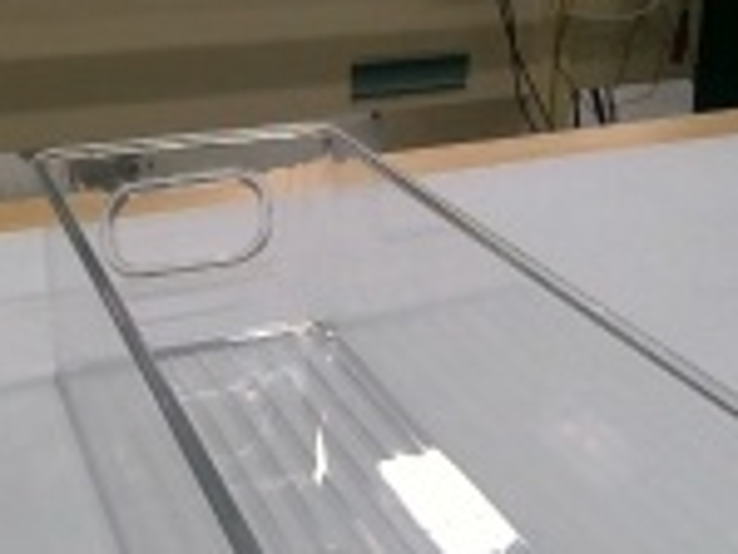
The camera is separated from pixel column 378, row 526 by 28.3 centimeters.
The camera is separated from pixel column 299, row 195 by 35.3 centimeters.
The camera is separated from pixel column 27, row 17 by 140.4 centimeters.
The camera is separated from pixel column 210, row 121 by 159.5 centimeters.
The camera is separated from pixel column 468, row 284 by 28.2 centimeters.
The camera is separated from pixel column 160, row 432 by 20.1 centimeters.
